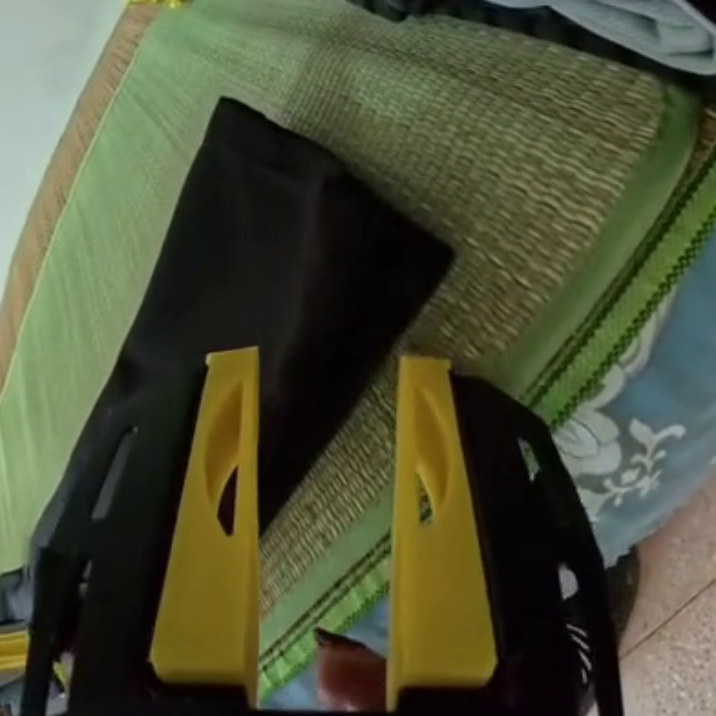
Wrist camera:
**Tell me how far into the scene the spot at (243, 33) sits, measured from the camera.**
It's roughly 44.7 centimetres from the lens.

**The spot at (627, 218) or the spot at (143, 273), farther from camera?**
The spot at (143, 273) is farther.

**How far off is the spot at (442, 190) from whoever took this picture?**
The spot at (442, 190) sits about 25.7 centimetres away.

**need distance the spot at (707, 183) to the spot at (627, 218)**
I get 3.7 centimetres.

**What is the distance between the camera and the spot at (707, 183)?**
Maybe 17.3 centimetres.

**how far between the spot at (243, 33) and the spot at (143, 273)**
Straight line: 25.9 centimetres.

